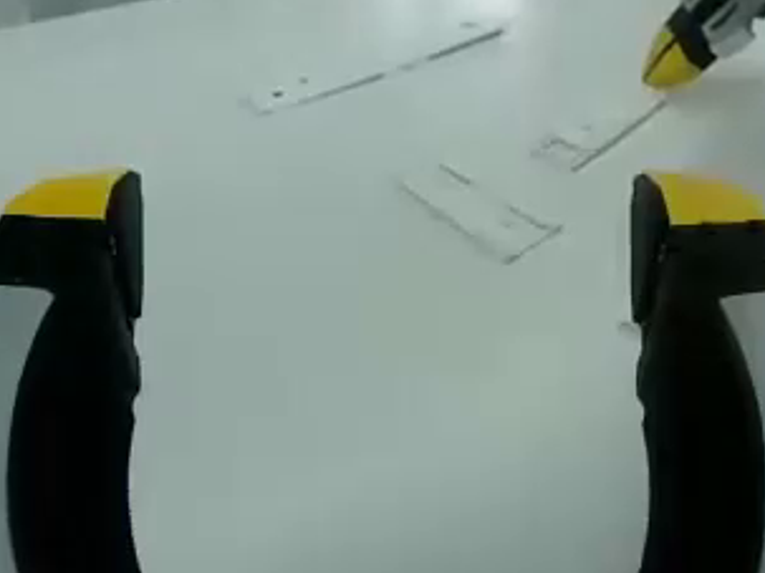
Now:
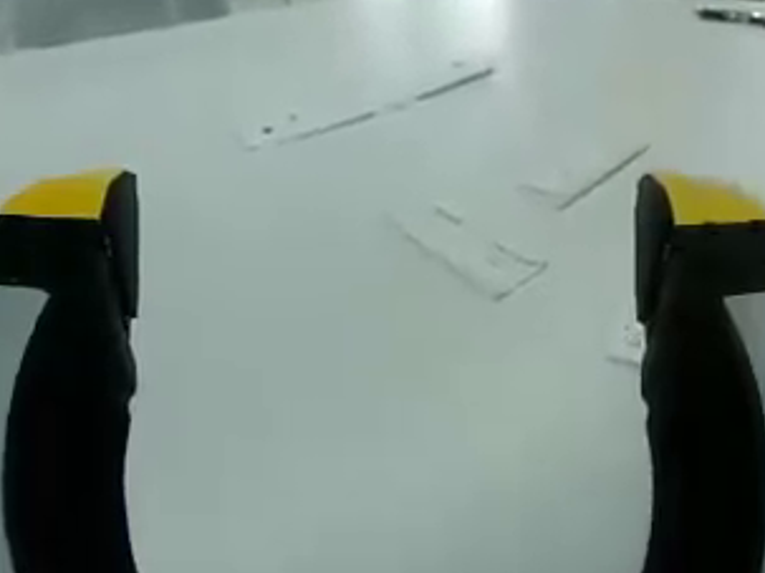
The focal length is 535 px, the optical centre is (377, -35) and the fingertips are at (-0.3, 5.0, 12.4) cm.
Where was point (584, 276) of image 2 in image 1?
[597, 240]
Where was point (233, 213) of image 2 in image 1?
[242, 177]
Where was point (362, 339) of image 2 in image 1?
[370, 301]
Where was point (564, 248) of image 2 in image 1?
[577, 212]
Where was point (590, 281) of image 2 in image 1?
[602, 243]
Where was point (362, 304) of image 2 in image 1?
[370, 265]
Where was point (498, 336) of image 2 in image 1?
[507, 300]
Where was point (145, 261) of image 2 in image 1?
[149, 256]
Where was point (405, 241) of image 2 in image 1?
[414, 202]
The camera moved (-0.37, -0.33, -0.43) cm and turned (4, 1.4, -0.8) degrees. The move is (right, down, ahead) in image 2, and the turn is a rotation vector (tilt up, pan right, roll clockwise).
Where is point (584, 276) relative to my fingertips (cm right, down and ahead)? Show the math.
Same point in image 1: (597, 240)
Lens distortion: too large to triangulate
Depth by eye ≈ 23.4 cm
Right of the camera ≈ 11.0 cm
Down from the camera ≈ 16.6 cm
Offset = (right, down, depth) - fingertips = (11.0, 16.6, 23.4) - (-0.3, 5.0, 12.4) = (11.3, 11.6, 11.0) cm
Between the fingers? no
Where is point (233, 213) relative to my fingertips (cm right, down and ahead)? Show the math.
Same point in image 1: (242, 177)
Lens distortion: too large to triangulate
Depth by eye ≈ 33.4 cm
Right of the camera ≈ -10.0 cm
Down from the camera ≈ 17.3 cm
Offset = (right, down, depth) - fingertips = (-10.0, 17.3, 33.4) - (-0.3, 5.0, 12.4) = (-9.7, 12.3, 21.0) cm
Between the fingers? no
